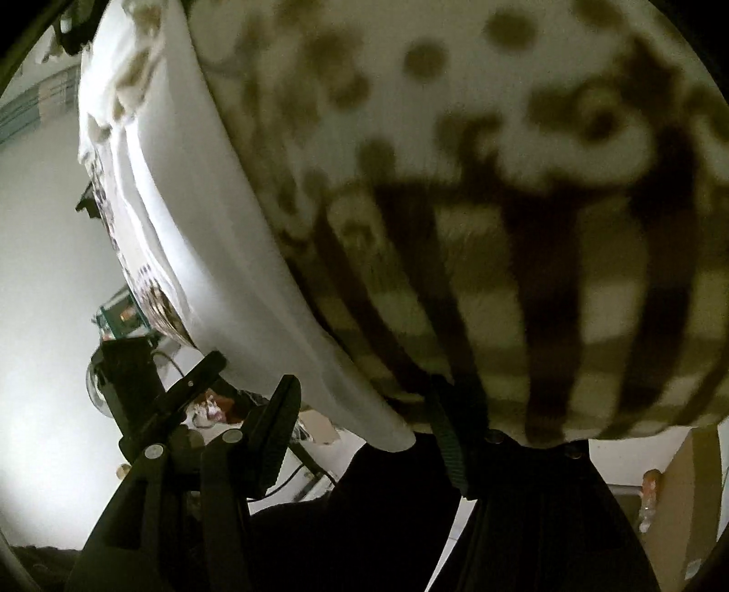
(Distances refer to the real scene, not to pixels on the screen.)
(1) What is the distance between the point at (x=374, y=201) and the point at (x=498, y=445), measured point to point? Answer in a sentence.
Solution: The Euclidean distance from the point at (x=374, y=201) to the point at (x=498, y=445) measures 8.3 cm.
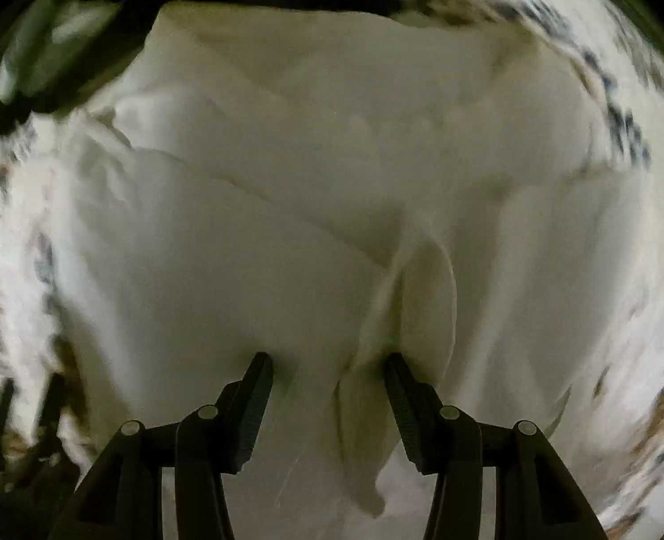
(2) What is the distance between the point at (x=136, y=437) and the point at (x=175, y=160), measured point to point? Answer in a sentence.
Solution: The Euclidean distance from the point at (x=136, y=437) to the point at (x=175, y=160) measures 11.6 cm.
